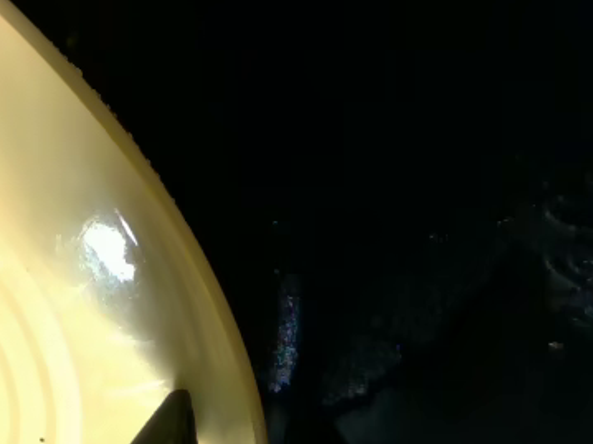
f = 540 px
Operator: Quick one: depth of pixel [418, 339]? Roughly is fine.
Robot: 9 cm
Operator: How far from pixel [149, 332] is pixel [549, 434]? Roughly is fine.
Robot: 7 cm
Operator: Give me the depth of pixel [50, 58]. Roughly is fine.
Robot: 7 cm
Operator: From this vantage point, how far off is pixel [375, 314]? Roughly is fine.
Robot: 9 cm
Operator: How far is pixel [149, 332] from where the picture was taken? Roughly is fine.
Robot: 9 cm
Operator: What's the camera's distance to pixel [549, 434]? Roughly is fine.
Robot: 9 cm
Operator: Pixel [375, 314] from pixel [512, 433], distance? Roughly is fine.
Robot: 3 cm
